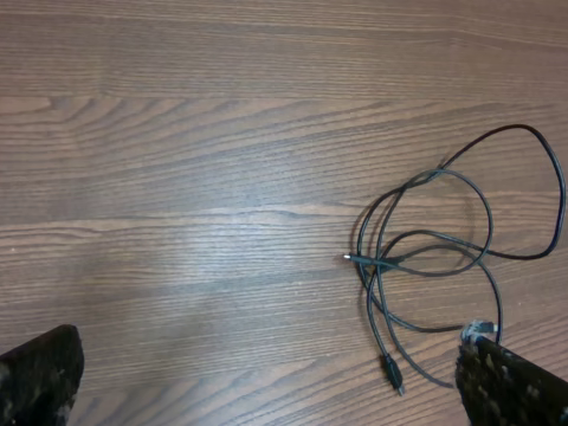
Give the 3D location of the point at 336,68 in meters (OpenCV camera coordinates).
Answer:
(0.063, -0.173, 0.460)

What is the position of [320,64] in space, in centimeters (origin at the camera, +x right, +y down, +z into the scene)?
(4.2, -17.5, 45.5)

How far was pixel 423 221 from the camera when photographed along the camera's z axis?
459 mm

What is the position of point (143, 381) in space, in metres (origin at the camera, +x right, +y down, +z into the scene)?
(-0.131, 0.157, 0.353)

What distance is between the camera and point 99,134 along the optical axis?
37.6 centimetres

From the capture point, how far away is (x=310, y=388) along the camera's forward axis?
39.4cm

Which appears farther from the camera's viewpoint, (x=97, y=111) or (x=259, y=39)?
(x=259, y=39)

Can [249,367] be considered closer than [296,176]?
Yes

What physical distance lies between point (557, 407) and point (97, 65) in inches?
17.24

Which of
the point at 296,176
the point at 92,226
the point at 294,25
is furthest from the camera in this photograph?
the point at 294,25

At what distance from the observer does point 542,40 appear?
0.560m

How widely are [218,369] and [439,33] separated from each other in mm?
495

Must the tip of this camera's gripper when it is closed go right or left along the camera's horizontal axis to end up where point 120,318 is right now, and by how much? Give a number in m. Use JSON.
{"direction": "left", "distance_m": 0.151}

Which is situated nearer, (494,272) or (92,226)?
(92,226)

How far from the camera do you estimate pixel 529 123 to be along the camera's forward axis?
0.528 meters

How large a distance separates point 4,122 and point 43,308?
0.178 m

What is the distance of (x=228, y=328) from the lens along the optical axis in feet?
1.249

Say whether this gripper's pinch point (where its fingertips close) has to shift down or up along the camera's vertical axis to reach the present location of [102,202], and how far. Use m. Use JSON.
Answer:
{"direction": "up", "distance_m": 0.044}

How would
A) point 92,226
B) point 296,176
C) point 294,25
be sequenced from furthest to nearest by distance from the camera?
1. point 294,25
2. point 296,176
3. point 92,226

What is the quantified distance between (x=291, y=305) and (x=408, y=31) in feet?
1.239

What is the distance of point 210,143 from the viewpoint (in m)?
0.404

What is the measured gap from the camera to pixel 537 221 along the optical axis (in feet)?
1.659

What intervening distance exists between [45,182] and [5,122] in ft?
0.225

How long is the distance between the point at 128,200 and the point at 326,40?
0.295 meters

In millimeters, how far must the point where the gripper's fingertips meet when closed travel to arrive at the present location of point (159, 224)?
308

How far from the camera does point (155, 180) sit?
383 millimetres

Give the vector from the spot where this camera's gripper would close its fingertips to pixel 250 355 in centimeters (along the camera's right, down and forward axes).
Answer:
(-3.1, 10.9, 28.7)
